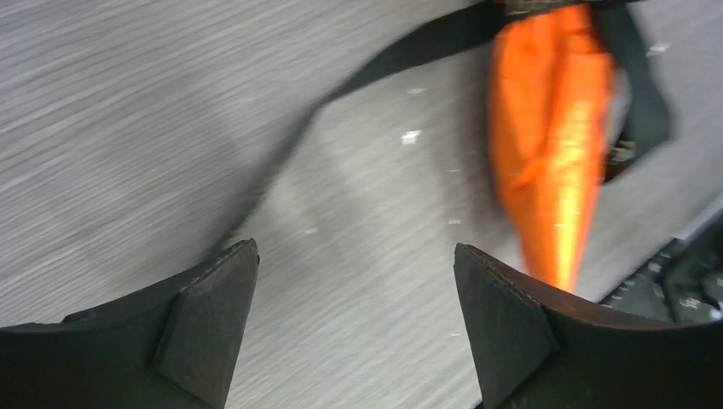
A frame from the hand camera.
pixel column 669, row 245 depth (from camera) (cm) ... 32
